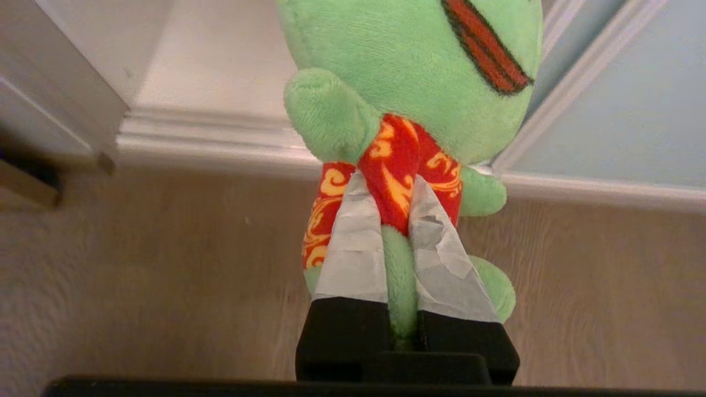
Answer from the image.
Q1. Give me the range from the camera to the spot at pixel (534, 296). [inches] Answer in JSON.
A1. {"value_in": 30.3}

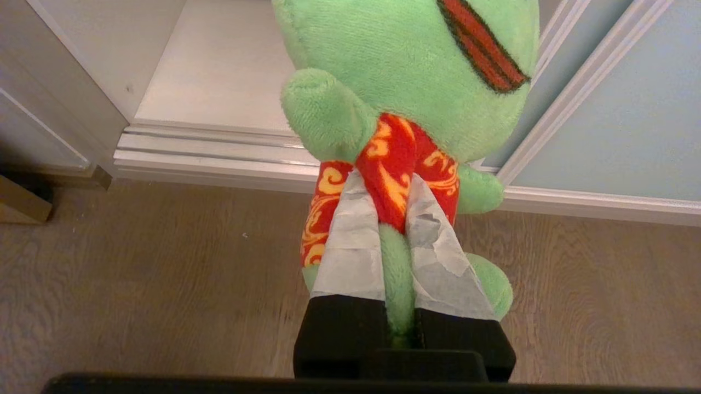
Q2. Give me the range from the camera to the floor at pixel (137, 284). [inches] Answer in JSON.
A2. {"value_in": 27.8}

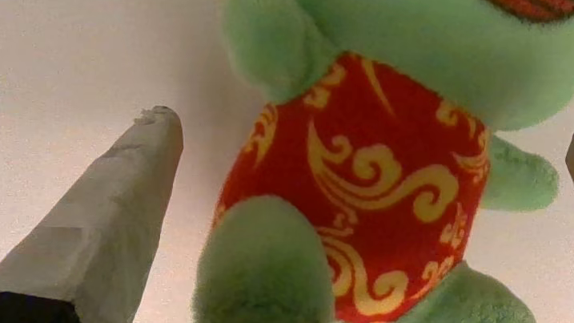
Q3. Give me the range from the camera to the spot at pixel (34, 207). [inches] Answer in JSON.
A3. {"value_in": 7.8}

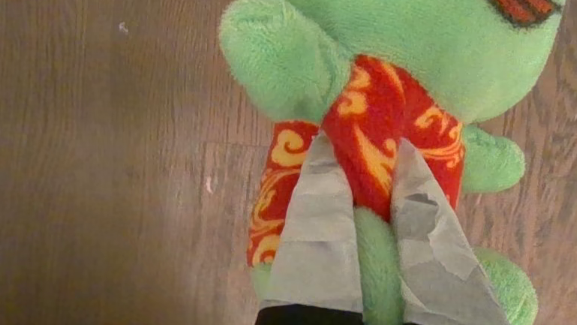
Q4. Give me the range from the camera to the spot at pixel (43, 246). [inches] Answer in JSON.
A4. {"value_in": 22.9}

